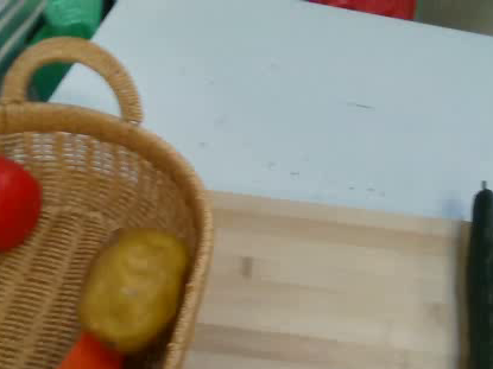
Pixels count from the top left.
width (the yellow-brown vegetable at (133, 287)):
0.058 metres
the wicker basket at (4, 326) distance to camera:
0.509 metres
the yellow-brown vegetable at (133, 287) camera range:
0.438 metres
